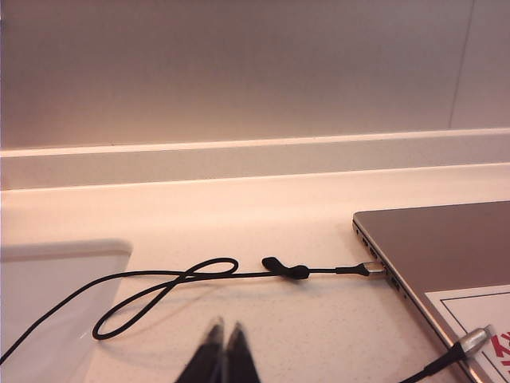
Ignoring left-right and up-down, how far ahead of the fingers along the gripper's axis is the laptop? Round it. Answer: Approximately 19 cm.
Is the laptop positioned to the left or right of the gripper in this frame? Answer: Right.
